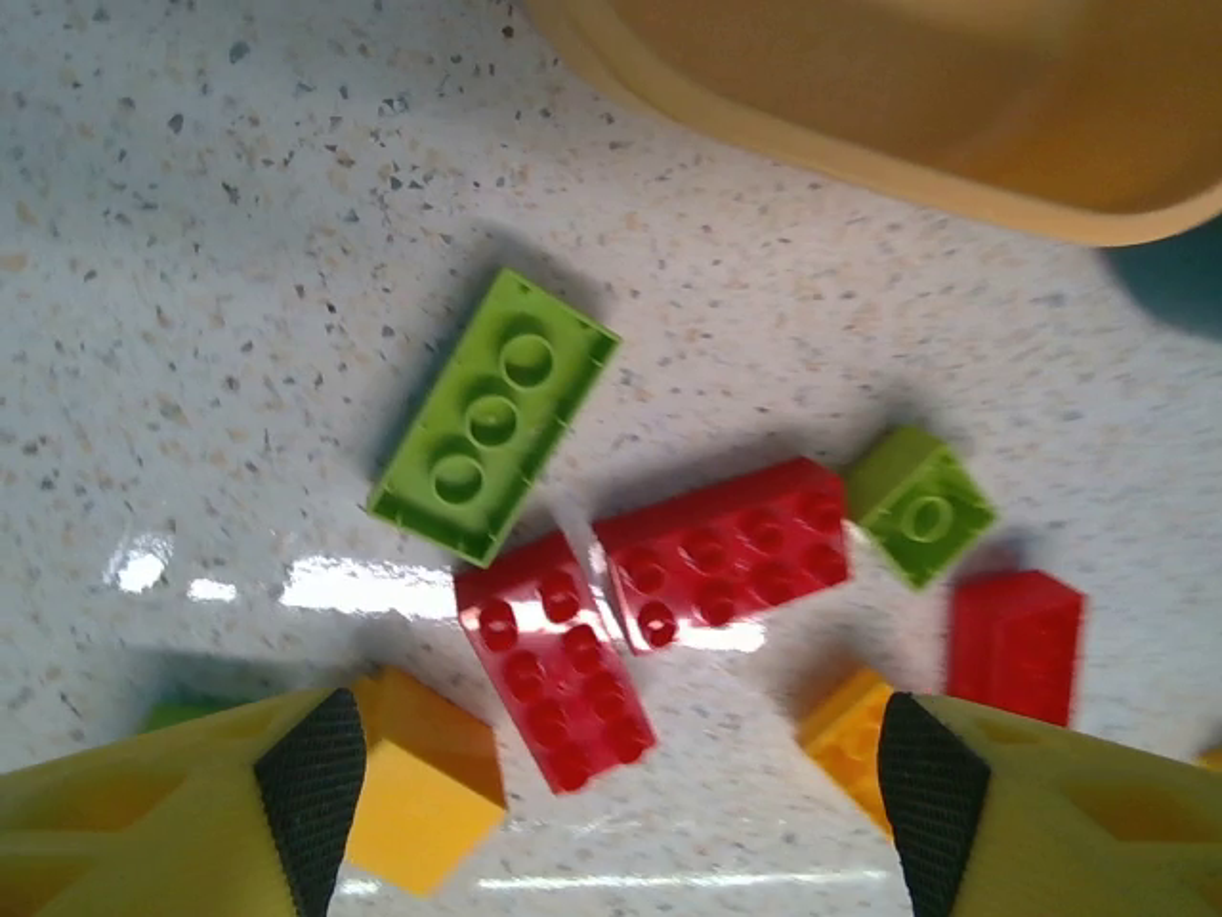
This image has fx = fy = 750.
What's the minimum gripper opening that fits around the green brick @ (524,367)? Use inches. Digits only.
1.2
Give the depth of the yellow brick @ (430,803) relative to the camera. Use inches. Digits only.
6.8
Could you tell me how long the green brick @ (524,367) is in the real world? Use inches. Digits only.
2.5
